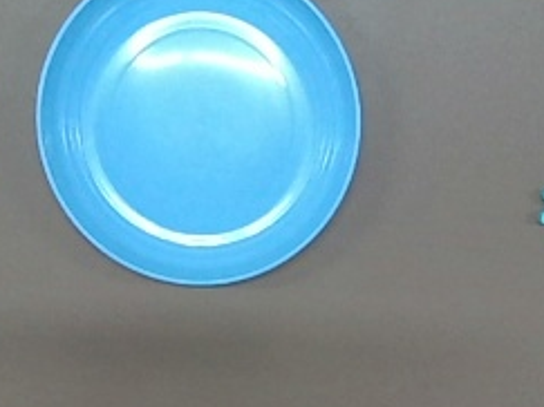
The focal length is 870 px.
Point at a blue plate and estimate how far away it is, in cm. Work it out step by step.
Pixel: (200, 112)
Edges: (36, 118), (359, 118)
Size in pixels = 359 - 36 = 323 px
Actual size ≈ 19.8 cm
Depth = focal length · actual size / size in pixels = 870 · 19.8 / 323 = 53.3 cm
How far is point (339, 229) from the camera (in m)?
0.571
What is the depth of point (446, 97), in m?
0.553
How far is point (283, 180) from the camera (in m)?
0.555
